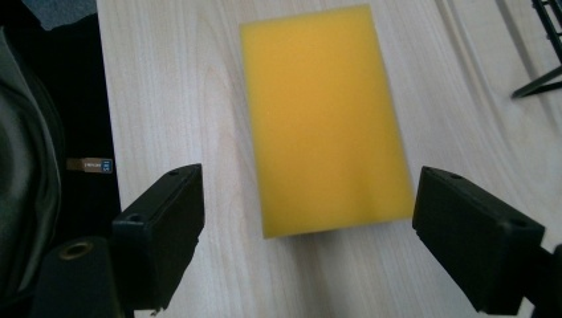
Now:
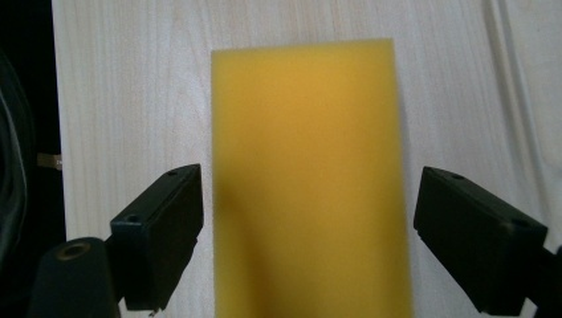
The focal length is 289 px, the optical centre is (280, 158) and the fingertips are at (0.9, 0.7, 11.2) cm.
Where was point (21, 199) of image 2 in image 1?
[56, 197]
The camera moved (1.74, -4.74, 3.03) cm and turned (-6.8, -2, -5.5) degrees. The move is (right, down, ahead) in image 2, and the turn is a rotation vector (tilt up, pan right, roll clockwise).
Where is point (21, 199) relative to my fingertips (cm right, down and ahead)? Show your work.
Same point in image 1: (56, 197)
Lens distortion: small
Without the rotation = (56, 197) rotated by (6.8, 2, 5.5) degrees = (72, 142)
Shift in y = 142 - 199 = -57 px
Pixels from centre = 142 - 158 = -16 px
Depth = (focal length * move down - pixels from centre * move ahead) / shift = (289 * (-4.74) - (-16) * 3.03) / (-57) = (-1369.86 - (-48.48)) / (-57) = -1321.38 / (-57) = 23.2 cm
Right of the camera ~ -21.0 cm
Down from the camera ~ 3.3 cm
From the fingertips = (right, down, depth) - fingertips = (-21.0, 3.3, 23.2) - (0.9, 0.7, 11.2) = (-21.9, 2.6, 12.0) cm
Between the fingers? no
